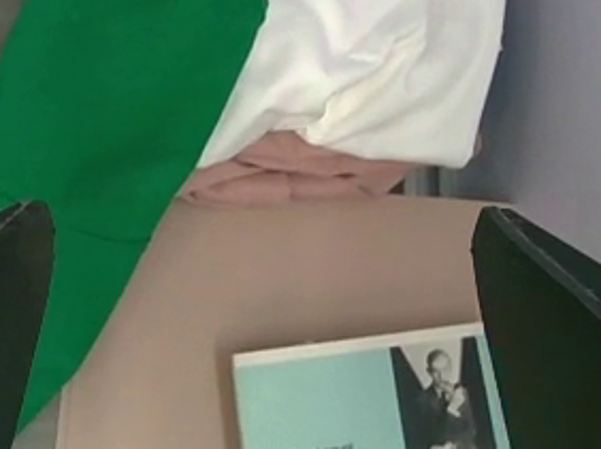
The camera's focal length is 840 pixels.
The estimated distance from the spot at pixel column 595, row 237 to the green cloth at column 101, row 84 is 9.6 inches.
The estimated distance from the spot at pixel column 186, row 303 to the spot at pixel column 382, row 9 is 6.8 inches.
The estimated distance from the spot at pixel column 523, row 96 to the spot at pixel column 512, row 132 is 0.9 inches.
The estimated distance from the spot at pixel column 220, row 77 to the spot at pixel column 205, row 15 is 1.2 inches.
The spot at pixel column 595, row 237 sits 16.1 inches from the camera.
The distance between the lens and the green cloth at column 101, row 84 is 13.2 inches.
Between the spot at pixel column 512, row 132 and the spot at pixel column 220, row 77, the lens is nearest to the spot at pixel column 220, row 77.
